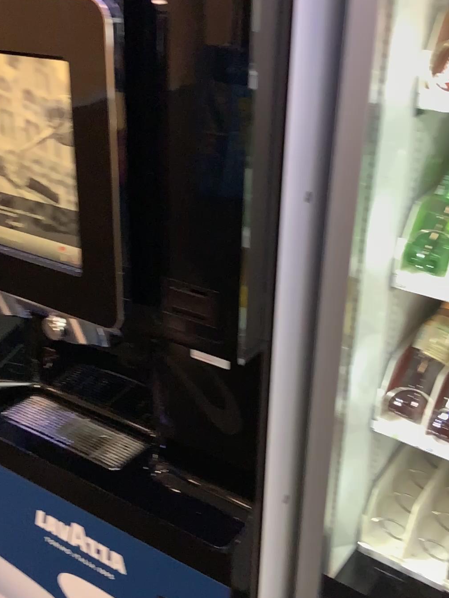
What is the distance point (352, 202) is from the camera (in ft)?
3.18

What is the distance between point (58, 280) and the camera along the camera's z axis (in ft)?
3.18

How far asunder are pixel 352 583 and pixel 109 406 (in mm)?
659

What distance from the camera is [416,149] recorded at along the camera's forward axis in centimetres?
105

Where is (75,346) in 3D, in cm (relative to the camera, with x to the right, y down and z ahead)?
(-24, 8, 113)

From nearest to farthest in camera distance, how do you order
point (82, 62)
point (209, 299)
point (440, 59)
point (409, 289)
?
point (82, 62), point (209, 299), point (440, 59), point (409, 289)

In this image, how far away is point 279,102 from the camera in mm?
847

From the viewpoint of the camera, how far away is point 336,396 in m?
1.07

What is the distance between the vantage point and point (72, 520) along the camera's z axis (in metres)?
1.30

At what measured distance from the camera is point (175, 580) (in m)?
1.16

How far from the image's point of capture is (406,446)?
1.31 metres

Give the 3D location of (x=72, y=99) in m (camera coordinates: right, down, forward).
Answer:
(-0.18, -0.24, 0.84)

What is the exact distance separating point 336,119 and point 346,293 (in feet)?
0.88

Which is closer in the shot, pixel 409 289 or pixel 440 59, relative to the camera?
pixel 440 59

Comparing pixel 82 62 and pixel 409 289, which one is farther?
pixel 409 289

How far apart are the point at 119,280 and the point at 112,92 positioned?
248 mm

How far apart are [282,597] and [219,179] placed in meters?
0.76

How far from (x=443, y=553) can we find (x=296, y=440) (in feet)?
1.43

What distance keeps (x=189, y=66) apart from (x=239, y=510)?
684 mm

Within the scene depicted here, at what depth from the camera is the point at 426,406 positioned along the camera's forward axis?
4.07 feet

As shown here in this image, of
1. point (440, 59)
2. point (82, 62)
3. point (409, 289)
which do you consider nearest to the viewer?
point (82, 62)

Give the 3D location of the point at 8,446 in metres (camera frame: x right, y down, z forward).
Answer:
(-0.38, 0.26, 1.25)

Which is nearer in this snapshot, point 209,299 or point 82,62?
point 82,62
